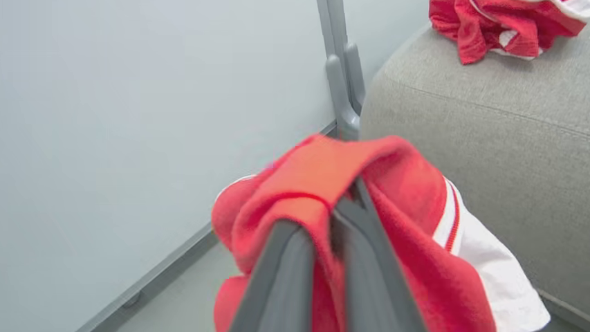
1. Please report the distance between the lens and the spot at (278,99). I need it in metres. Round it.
I'd say 0.66 metres.
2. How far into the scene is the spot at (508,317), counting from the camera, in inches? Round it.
About 7 inches from the camera.
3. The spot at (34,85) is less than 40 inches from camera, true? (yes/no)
Yes
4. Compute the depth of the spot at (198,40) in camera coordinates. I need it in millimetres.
It's 507 millimetres away.
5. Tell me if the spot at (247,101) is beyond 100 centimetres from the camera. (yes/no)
No
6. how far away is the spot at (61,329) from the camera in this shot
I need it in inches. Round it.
Looks like 21 inches.
